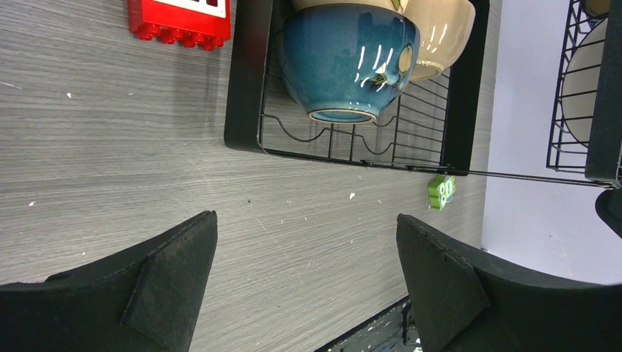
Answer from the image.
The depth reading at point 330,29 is 8.6 inches.
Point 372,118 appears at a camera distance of 10.6 inches.
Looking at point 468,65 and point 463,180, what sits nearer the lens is point 468,65.
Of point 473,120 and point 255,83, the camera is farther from point 473,120.
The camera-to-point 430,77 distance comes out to 14.6 inches.
